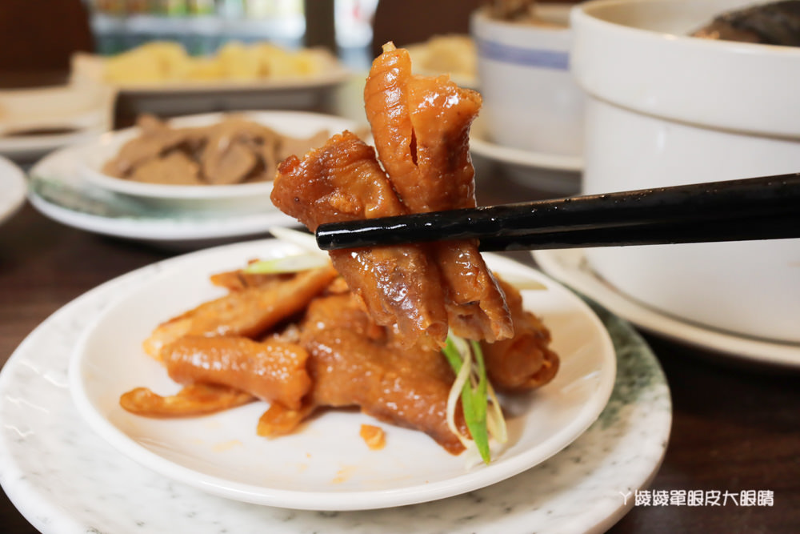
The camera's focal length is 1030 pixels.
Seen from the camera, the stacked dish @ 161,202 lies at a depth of 0.538 m.
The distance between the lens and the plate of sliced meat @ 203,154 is 0.566 m.
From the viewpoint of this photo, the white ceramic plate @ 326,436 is 0.373 m away.
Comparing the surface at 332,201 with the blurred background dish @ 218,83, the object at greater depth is the blurred background dish @ 218,83.
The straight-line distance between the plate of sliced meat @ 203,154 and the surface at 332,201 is 0.250 m.
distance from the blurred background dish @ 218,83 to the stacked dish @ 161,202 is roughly 0.239 m
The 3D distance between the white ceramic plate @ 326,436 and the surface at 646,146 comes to 0.169 m.
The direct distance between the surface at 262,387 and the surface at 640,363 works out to 0.144 m.
